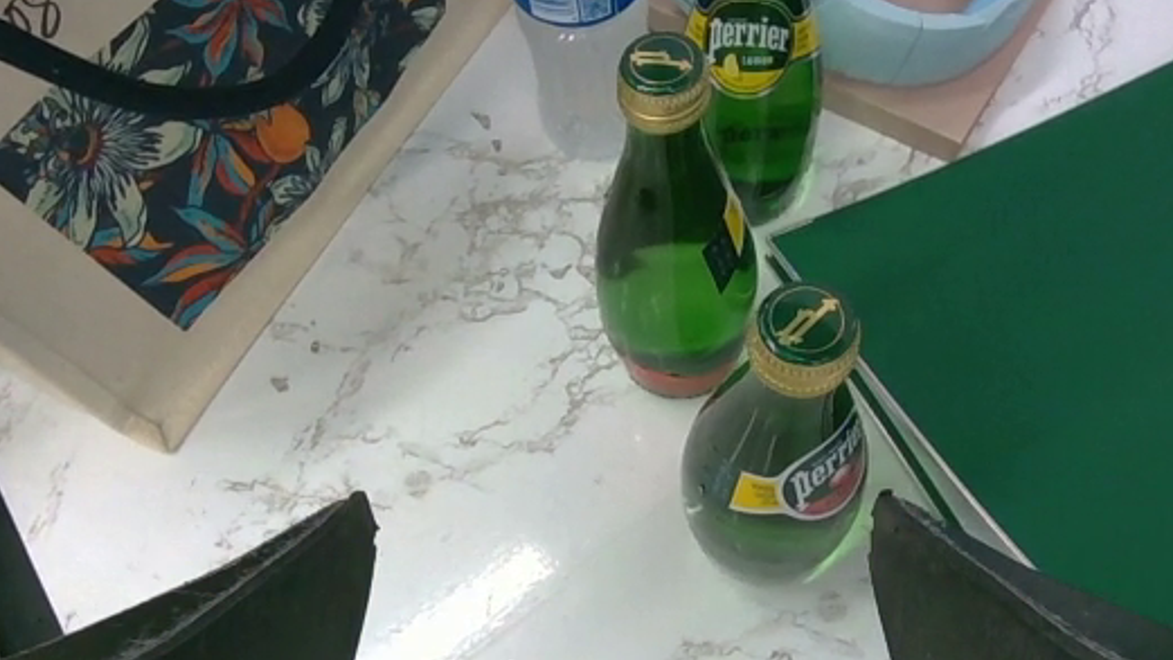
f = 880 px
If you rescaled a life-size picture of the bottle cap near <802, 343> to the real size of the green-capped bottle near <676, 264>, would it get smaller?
No

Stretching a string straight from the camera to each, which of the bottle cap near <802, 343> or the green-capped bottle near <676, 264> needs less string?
The bottle cap

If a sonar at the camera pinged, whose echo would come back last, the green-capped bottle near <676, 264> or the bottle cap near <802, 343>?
The green-capped bottle

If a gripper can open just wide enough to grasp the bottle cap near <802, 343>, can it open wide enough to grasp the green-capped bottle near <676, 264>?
No

